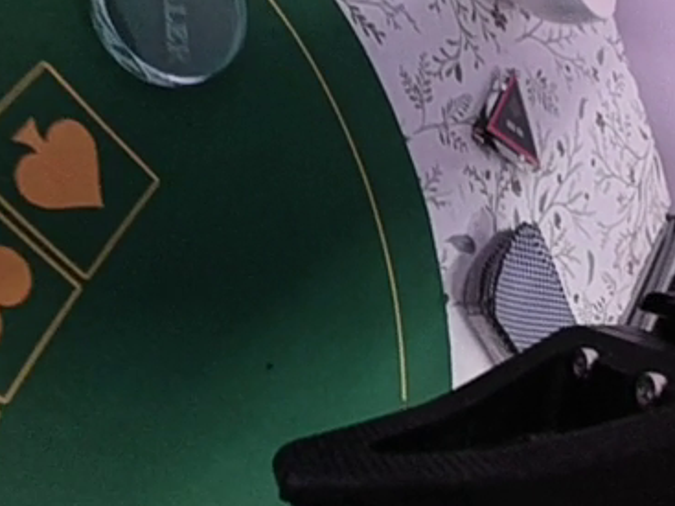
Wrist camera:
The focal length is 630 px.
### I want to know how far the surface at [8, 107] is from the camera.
6.6 in

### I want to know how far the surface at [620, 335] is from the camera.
4.7 in

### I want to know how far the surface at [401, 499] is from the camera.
3.2 in

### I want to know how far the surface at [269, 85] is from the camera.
9.5 in

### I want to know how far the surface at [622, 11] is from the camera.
23.9 in

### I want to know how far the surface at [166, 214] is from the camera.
8.0 in

